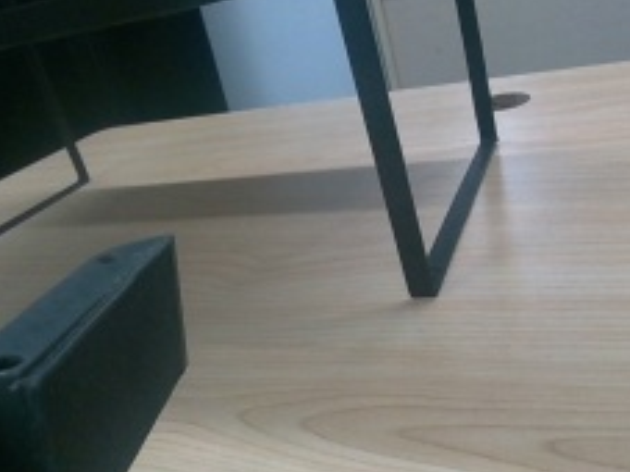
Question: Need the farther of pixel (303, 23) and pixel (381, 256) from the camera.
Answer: pixel (303, 23)

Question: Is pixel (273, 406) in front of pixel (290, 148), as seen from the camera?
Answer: yep

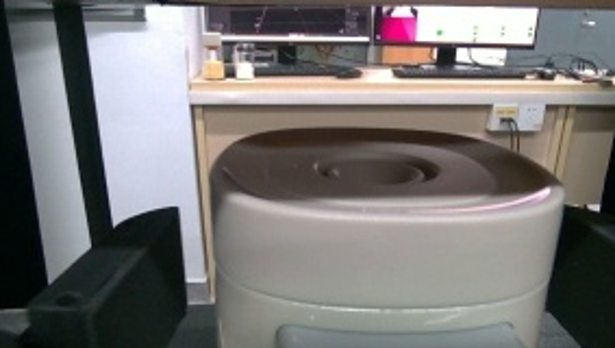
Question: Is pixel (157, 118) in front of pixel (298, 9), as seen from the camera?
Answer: yep

